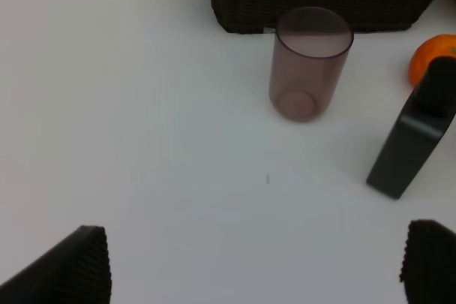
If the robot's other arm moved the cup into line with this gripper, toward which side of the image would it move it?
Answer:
left
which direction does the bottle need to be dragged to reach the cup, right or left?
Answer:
left
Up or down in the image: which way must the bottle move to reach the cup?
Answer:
up
